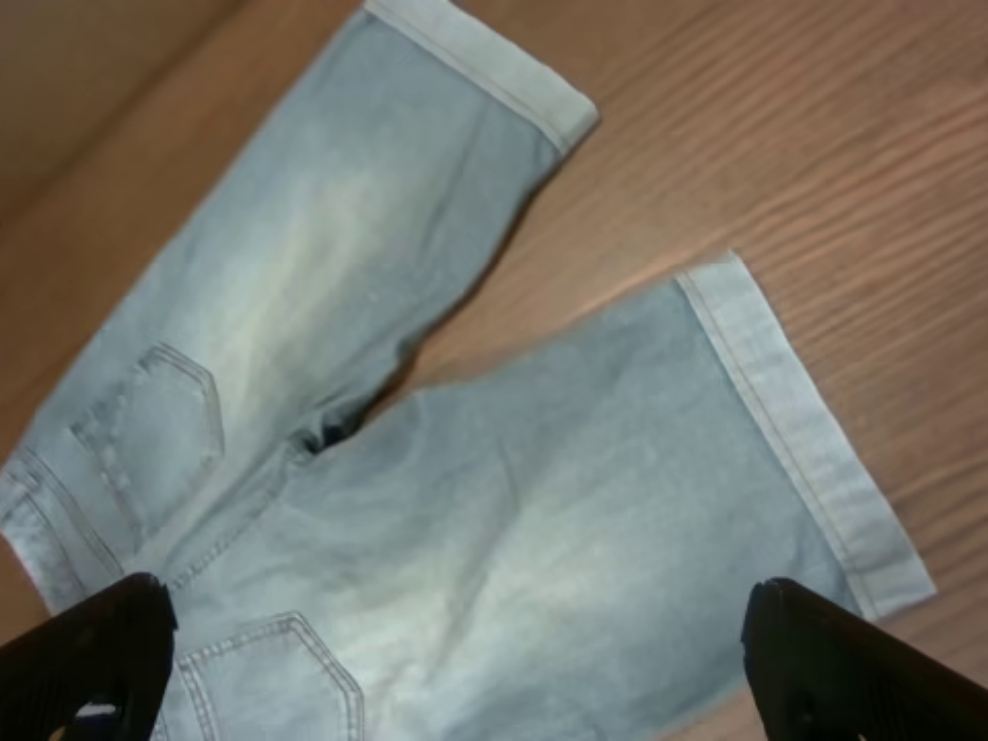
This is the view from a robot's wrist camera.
Question: If a hand at the photo's centre retreats from the hem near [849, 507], does it go right or left?
Answer: left

Question: Gripper yanks the hem sideways, camera view: which way does it go, right or left?
Answer: left

